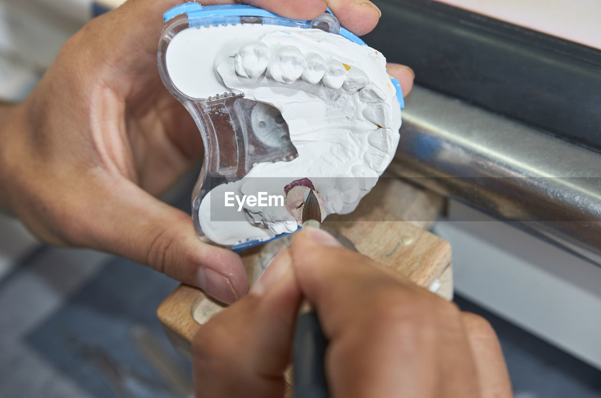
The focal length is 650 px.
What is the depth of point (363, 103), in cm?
16.8
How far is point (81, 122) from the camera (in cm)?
21.6
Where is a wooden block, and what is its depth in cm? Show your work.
Pixel: (368, 241)
Endpoints: (159, 317), (440, 207)
Size in pixels = √((440 − 159)² + (317 − 207)²) = 302 px
Actual size ≈ 9.5 cm
Depth = focal length × actual size ÷ size in pixels = 650 × 9.5 ÷ 302 = 20.4 cm
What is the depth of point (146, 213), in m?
0.205
